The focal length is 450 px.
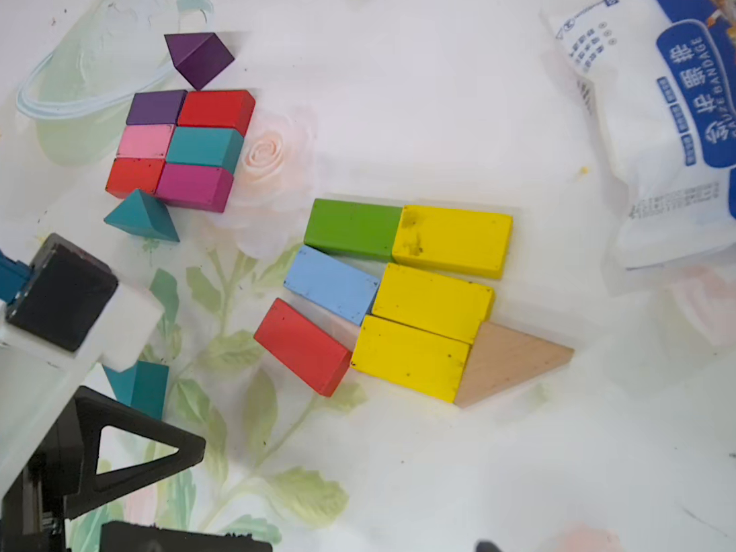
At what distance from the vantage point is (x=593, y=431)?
0.744 feet

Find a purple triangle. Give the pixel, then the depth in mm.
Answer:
(199,56), 359 mm

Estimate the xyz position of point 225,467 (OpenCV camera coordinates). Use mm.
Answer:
(-95, 117, 281)

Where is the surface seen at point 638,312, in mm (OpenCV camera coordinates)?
(129, 18, 235)

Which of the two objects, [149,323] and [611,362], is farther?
[611,362]

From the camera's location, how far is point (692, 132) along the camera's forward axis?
8.63 inches

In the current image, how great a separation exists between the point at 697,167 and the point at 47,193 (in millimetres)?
507

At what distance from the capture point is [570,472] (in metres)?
0.225

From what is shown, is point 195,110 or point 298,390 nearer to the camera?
point 298,390

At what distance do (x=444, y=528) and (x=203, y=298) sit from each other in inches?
8.37

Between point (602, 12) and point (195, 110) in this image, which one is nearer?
point (602, 12)

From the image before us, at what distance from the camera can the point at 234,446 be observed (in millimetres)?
283

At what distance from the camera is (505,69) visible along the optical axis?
29.4 centimetres

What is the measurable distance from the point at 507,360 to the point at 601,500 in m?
0.072

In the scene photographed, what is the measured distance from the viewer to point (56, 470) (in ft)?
0.566

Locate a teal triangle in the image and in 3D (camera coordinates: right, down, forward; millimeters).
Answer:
(138,217), at (-176, -41, 328)

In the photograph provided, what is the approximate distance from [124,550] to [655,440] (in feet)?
0.739

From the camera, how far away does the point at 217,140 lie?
339mm

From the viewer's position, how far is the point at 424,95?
30.8cm
